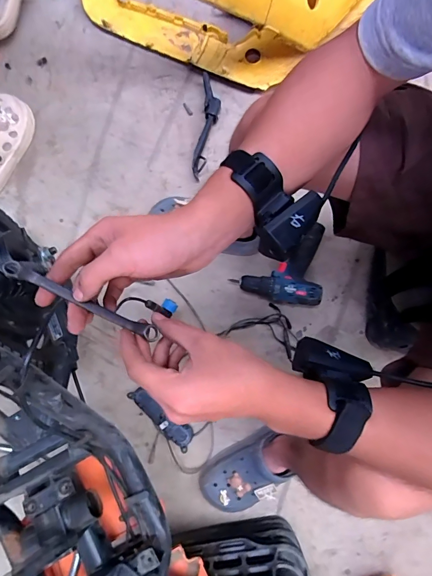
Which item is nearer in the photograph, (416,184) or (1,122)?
(416,184)

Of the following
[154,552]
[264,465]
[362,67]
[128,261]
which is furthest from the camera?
[264,465]

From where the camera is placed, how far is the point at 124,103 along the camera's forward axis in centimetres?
90.6

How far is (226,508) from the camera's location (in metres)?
0.69

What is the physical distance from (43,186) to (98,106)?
0.849ft

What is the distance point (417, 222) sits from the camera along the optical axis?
1.437ft

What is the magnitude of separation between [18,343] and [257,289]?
467 millimetres

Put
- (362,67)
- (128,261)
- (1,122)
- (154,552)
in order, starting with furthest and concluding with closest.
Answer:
1. (1,122)
2. (154,552)
3. (362,67)
4. (128,261)

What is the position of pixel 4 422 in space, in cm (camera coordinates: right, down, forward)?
(-31.2, 19.9, 51.6)

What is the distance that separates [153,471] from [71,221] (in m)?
0.61

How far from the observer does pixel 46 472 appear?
47.1 centimetres

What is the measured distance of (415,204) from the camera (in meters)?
0.41

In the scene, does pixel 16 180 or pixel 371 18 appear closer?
pixel 371 18

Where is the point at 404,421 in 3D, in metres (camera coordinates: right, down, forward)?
(0.149, 0.106, 0.276)

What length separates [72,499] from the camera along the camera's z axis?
1.499 feet

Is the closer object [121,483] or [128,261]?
[128,261]

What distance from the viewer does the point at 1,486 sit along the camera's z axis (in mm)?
467

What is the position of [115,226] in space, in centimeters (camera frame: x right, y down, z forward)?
(-8.1, -5.0, 28.1)

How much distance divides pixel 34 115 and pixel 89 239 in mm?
814

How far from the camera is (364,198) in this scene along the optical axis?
423mm

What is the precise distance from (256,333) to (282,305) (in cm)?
8.6

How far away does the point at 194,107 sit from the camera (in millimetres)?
900

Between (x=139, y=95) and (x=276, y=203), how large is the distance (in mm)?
774
